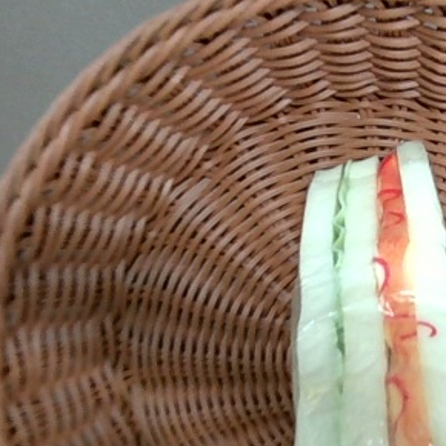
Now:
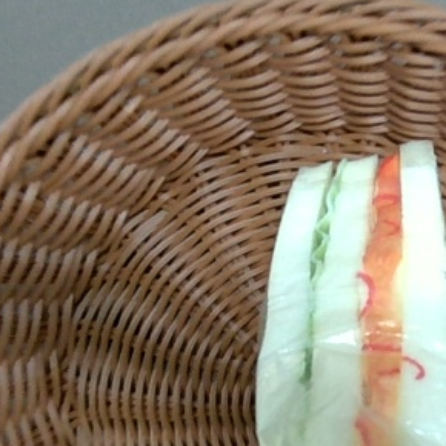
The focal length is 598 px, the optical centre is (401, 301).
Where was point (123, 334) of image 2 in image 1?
[172, 296]
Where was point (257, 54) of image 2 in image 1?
[295, 23]
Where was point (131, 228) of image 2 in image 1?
[177, 195]
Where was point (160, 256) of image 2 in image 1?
[205, 221]
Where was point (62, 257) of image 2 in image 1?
[114, 224]
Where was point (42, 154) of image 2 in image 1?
[96, 125]
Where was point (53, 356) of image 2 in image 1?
[107, 318]
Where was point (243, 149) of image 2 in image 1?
[281, 117]
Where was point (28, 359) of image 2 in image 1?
[86, 321]
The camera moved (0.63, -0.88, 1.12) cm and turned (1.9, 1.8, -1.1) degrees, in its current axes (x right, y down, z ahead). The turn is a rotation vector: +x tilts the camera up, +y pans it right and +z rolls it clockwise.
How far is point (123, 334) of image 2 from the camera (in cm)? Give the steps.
Match in image 1: (172, 296)
Lens distortion: small
Corrected for the turn = (172, 296) rotated by (-1.9, -1.8, 1.1) degrees = (150, 311)
Parallax in x = 150 - 123 = 27 px
Pixels from centre = 150 - 401 = -251 px
Depth = (focal length × move right - pixels from centre × move ahead) / parallax = (598 × 0.63 - (-251) × 1.12) / 27 = (376.74 - (-281.12)) / 27 = 657.86 / 27 = 24.4 cm
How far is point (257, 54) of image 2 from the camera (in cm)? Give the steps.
Match in image 1: (295, 23)
Lens distortion: small
Corrected for the turn = (295, 23) rotated by (-1.9, -1.8, 1.1) degrees = (282, 43)
Parallax in x = 282 - 257 = 25 px
Pixels from centre = 282 - 401 = -119 px
Depth = (focal length × move right - pixels from centre × move ahead) / parallax = (598 × 0.63 - (-119) × 1.12) / 25 = (376.74 - (-133.28)) / 25 = 510.02 / 25 = 20.4 cm
